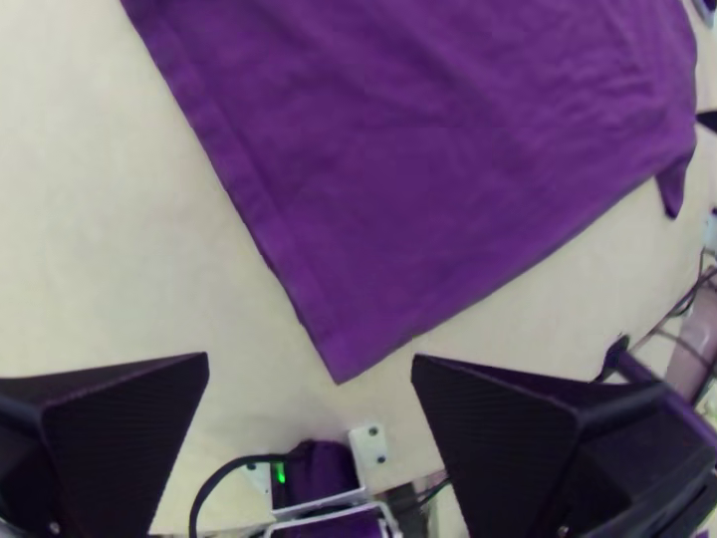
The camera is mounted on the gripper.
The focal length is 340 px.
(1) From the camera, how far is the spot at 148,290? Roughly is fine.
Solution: 168 mm
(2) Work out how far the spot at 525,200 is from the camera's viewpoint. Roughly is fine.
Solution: 204 mm
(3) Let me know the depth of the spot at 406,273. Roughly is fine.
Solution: 199 mm
